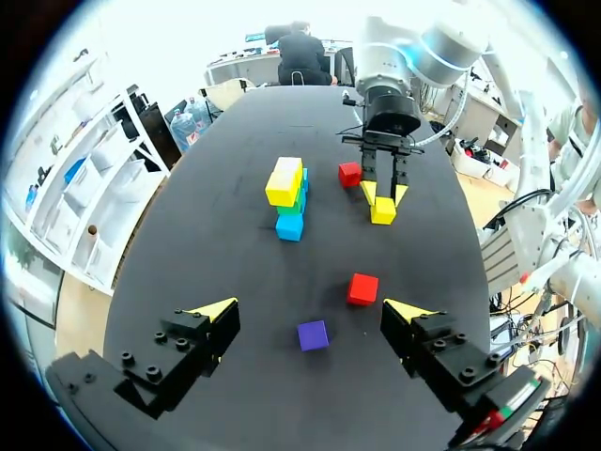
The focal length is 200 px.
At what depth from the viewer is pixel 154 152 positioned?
117.0cm

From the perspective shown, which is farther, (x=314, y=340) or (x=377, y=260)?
(x=377, y=260)

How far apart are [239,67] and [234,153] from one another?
3.149m

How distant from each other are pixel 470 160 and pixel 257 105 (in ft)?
5.964

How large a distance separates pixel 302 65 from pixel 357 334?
195.8 cm

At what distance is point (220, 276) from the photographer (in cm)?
25.9

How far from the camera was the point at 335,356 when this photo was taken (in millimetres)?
201

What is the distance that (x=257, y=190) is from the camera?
1.119 ft

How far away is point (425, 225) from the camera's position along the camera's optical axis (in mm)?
292

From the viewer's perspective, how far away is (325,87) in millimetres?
624

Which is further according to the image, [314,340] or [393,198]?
[393,198]

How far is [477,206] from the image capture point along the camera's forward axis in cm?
124.1

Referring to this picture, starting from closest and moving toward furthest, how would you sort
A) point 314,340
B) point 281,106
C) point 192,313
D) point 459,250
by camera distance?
point 192,313, point 314,340, point 459,250, point 281,106

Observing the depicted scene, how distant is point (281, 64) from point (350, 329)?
208.6 cm

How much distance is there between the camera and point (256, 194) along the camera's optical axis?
1.100 ft

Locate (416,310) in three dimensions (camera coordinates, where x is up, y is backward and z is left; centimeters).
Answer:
(-3.9, -8.0, -5.2)

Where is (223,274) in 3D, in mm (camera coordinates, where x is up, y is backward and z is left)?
(-64, -260, 123)

